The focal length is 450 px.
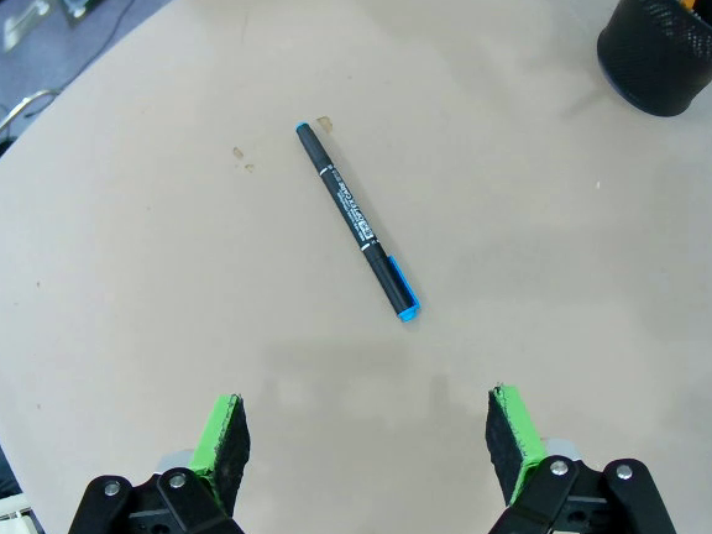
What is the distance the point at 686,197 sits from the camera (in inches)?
9.04

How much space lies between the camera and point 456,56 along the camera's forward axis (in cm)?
26.2

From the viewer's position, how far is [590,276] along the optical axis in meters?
0.233

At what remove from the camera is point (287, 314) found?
0.253 metres

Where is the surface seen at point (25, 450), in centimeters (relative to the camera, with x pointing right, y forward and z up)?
(-26.6, 26.8, -14.6)

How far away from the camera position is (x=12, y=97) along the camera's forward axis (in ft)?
4.697

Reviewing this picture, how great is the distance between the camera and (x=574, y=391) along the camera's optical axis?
0.226 m

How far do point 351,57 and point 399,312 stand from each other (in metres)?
0.166

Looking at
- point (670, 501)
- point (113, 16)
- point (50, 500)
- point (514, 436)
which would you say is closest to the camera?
point (514, 436)

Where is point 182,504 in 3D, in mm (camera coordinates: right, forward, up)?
(-39, 85, -53)

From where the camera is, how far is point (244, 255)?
26.2cm

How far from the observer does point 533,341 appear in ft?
0.765

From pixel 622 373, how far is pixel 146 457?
301mm

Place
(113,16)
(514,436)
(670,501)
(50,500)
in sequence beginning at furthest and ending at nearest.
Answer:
(113,16)
(50,500)
(670,501)
(514,436)

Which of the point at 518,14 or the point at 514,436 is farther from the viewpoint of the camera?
the point at 518,14

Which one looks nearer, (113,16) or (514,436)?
(514,436)

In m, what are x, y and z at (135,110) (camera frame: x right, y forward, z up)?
(-0.162, 0.289, 0.116)

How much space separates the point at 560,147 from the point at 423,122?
8.5cm

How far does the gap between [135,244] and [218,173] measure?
0.074m

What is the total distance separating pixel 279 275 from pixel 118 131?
171 millimetres

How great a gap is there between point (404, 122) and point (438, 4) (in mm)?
99

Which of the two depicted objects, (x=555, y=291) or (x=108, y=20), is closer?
(x=555, y=291)

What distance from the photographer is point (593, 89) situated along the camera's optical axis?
0.247m
